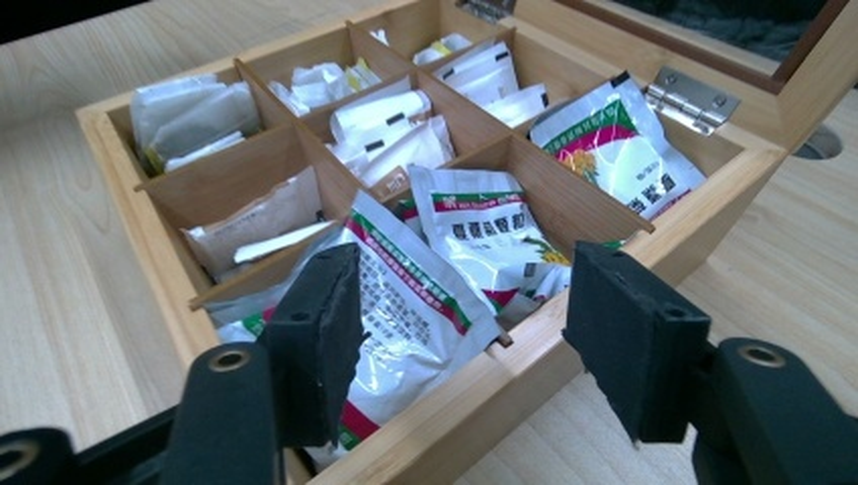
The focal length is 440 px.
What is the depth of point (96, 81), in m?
0.372
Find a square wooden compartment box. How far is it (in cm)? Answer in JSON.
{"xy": [581, 41], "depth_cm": 23.3}
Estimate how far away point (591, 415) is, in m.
0.187
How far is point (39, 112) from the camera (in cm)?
34.6
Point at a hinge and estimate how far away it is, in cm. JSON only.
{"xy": [682, 98], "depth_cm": 20.3}
